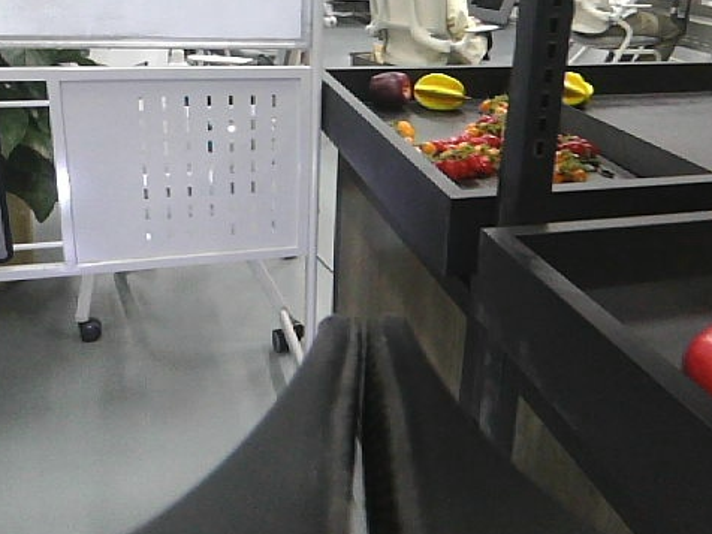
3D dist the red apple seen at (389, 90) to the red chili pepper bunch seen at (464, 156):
15.6 inches
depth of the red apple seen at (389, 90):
61.1 inches
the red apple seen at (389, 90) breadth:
3.6 inches
